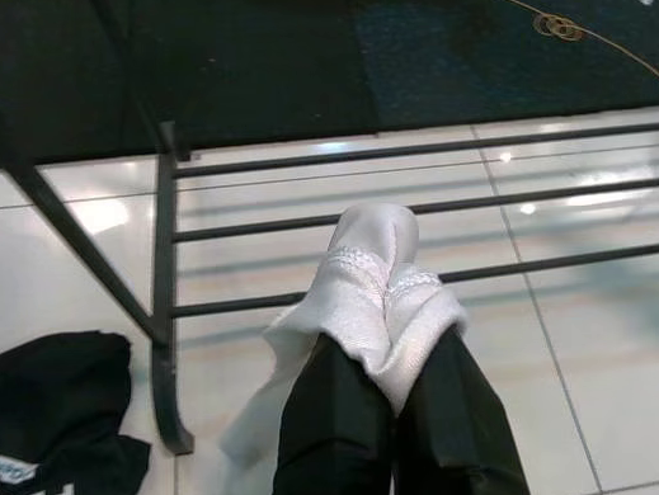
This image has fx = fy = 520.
closer to viewer the spot at pixel 401,254 vs the spot at pixel 139,362:
spot at pixel 401,254
closer to viewer the spot at pixel 646,149 vs the spot at pixel 121,430:
spot at pixel 121,430
the spot at pixel 201,482 depth (from camera) (centimeters):
66.8
the spot at pixel 596,349 depth (centimeters):
76.3
measured distance the spot at pixel 169,485 to the spot at pixel 121,430 (centimeters):
9.8
line length the spot at pixel 646,149 to the spot at pixel 139,362 (centimeters):
95.1
camera depth of the spot at pixel 169,485 (centimeters):
66.7
